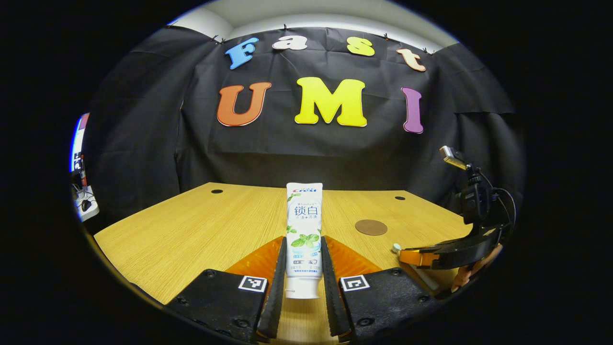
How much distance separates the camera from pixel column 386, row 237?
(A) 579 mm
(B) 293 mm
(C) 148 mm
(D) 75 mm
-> (B) 293 mm
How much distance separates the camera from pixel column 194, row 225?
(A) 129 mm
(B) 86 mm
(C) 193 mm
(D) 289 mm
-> (D) 289 mm
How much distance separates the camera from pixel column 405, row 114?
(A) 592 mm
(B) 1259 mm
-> (A) 592 mm
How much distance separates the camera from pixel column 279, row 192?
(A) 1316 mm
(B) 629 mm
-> (B) 629 mm
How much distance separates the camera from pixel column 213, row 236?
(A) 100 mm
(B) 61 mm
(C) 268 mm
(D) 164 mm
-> (C) 268 mm
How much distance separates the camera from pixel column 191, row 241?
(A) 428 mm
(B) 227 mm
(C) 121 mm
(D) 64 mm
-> (B) 227 mm
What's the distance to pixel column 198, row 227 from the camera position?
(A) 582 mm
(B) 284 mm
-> (B) 284 mm
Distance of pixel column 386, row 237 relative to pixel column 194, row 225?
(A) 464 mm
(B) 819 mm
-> (A) 464 mm
